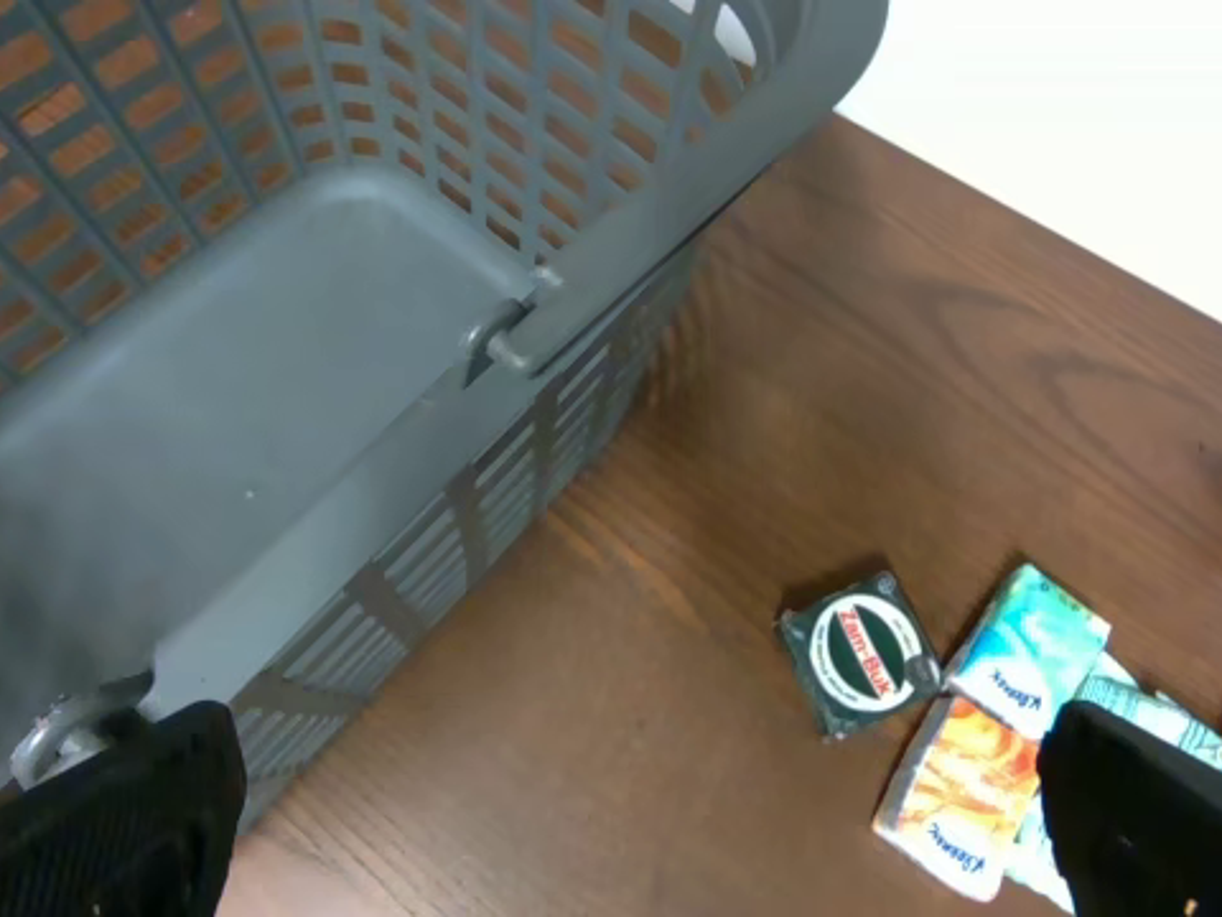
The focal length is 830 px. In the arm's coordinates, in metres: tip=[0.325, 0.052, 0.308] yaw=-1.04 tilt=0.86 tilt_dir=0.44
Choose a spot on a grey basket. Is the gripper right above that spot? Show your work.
Grey basket: at (400, 284)
Going straight down, the gripper lands at: (554, 796)
Gap right in the image ≈ -0.099 m
Gap up in the image ≈ 0.259 m
Image right, in the arm's axes = (cos(yaw), sin(yaw)) = (cos(-1.04), sin(-1.04)) = (0.506, -0.862)
Image up, in the arm's axes = (-sin(yaw), cos(yaw)) = (0.862, 0.506)
Move = gap right × image right + gap up × image up = -0.099 × (0.506, -0.862) + 0.259 × (0.862, 0.506) = (0.173, 0.216) m
New position = tip + move = (0.325, 0.052) + (0.173, 0.216) = (0.498, 0.268) m
Distance to move = √(0.173² + 0.216²) = 0.277 m
Lined up (within 0.02 m)? 0.277 ≥ 0.02, so no
